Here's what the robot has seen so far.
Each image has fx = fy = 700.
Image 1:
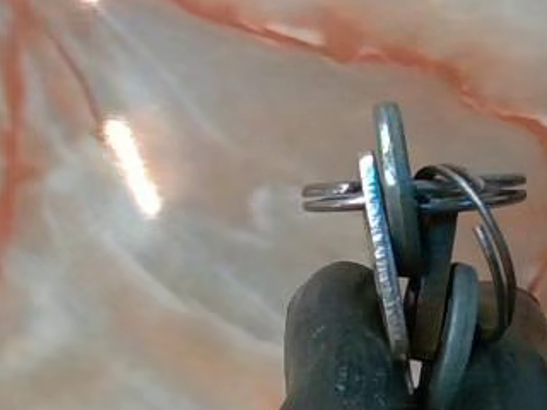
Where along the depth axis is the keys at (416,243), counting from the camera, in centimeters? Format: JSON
{"estimate_cm": 7.7}
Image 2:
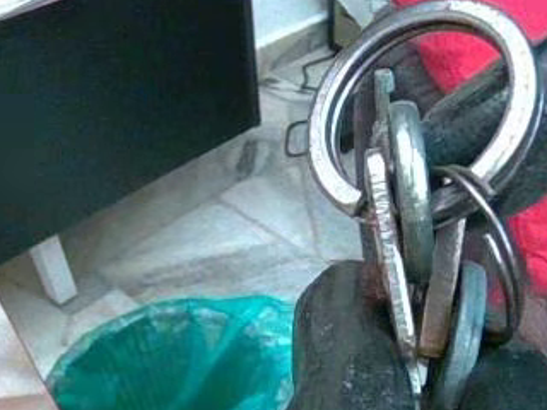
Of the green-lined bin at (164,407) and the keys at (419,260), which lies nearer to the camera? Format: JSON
{"estimate": "keys"}
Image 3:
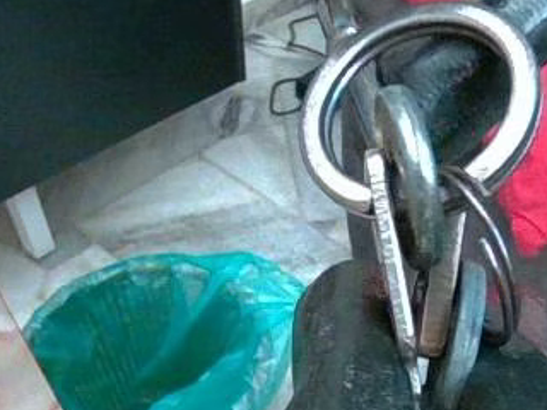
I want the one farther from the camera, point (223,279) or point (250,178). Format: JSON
{"estimate": "point (250,178)"}
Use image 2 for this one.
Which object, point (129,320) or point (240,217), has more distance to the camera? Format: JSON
{"estimate": "point (240,217)"}
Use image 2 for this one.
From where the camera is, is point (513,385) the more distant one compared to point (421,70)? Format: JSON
{"estimate": false}
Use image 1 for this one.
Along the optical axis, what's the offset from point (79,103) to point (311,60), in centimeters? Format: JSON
{"estimate_cm": -2.5}
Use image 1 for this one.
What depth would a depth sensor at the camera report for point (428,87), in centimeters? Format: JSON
{"estimate_cm": 15.8}
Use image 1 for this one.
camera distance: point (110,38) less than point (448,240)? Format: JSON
{"estimate": false}
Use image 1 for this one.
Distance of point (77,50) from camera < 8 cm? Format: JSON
{"estimate": false}
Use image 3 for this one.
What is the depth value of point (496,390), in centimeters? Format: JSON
{"estimate_cm": 6.5}
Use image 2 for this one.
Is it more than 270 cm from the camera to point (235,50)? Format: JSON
{"estimate": false}
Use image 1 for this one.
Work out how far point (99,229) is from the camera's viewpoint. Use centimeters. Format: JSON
{"estimate_cm": 20.5}
